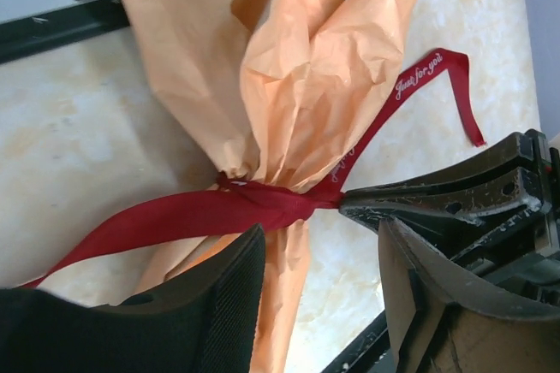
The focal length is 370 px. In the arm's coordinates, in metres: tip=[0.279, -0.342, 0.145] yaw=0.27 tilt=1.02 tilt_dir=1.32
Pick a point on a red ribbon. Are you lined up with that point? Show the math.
Red ribbon: at (203, 212)
Where the gripper would land if lowered straight down: (247, 214)
Gap right in the image ≈ -0.020 m
Gap up in the image ≈ 0.001 m
Image right, in the arm's axes = (cos(yaw), sin(yaw)) = (cos(0.27), sin(0.27)) = (0.964, 0.267)
Image up, in the arm's axes = (-sin(yaw), cos(yaw)) = (-0.267, 0.964)
Move = gap right × image right + gap up × image up = -0.020 × (0.964, 0.267) + 0.001 × (-0.267, 0.964) = (-0.020, -0.004) m
Goal = tip + move = (0.279, -0.342) + (-0.020, -0.004) = (0.259, -0.346) m
Distance to move = √((-0.020)² + (-0.004)²) = 0.02040 m
Lined up (within 0.02 m)? 0.02040 ≥ 0.02, so no
